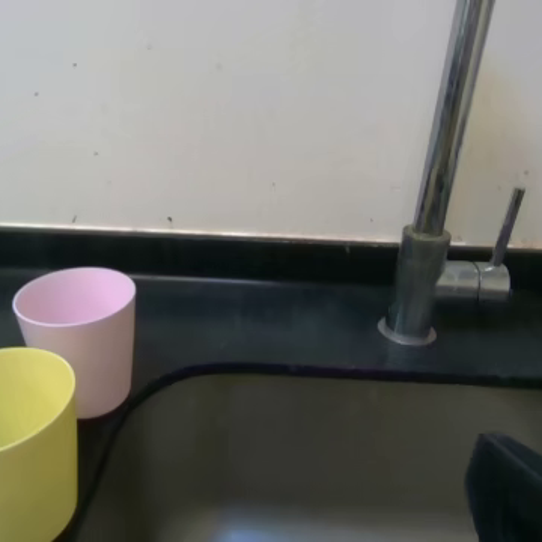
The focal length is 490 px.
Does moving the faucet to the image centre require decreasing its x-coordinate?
yes
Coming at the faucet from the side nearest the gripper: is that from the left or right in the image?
left
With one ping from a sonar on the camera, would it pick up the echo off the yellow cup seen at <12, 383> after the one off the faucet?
no
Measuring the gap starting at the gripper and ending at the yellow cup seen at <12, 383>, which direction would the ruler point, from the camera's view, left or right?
left
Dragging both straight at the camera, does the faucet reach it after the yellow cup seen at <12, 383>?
yes
